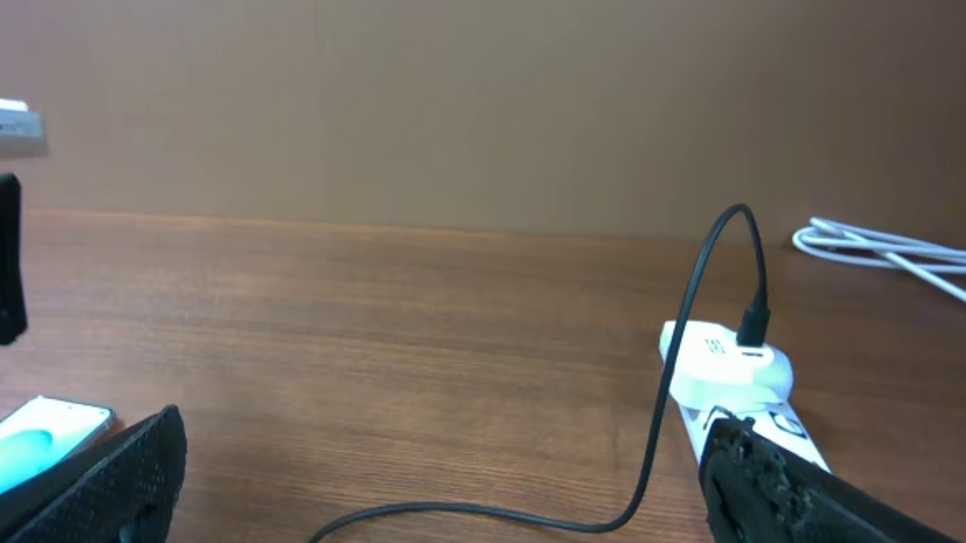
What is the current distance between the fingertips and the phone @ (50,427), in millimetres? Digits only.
358
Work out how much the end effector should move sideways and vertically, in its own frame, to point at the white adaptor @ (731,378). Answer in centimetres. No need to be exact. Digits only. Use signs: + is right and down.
(17, 13)
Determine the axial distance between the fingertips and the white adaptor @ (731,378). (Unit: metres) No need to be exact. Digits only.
0.19
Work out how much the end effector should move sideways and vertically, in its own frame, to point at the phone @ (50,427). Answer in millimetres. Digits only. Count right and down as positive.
(-252, 175)
